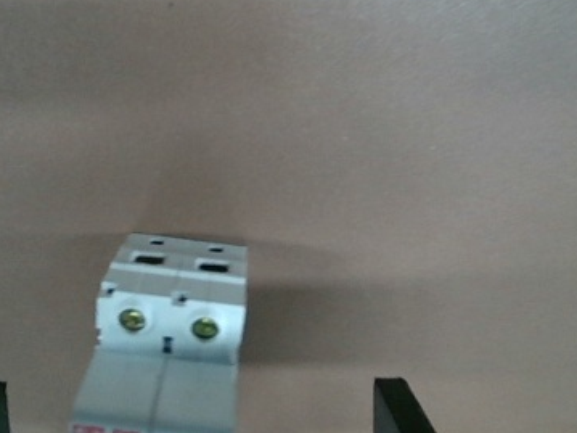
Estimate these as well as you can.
sideways move needed to align with the circuit breaker? Measure in inches. Left: 0.2 inches.
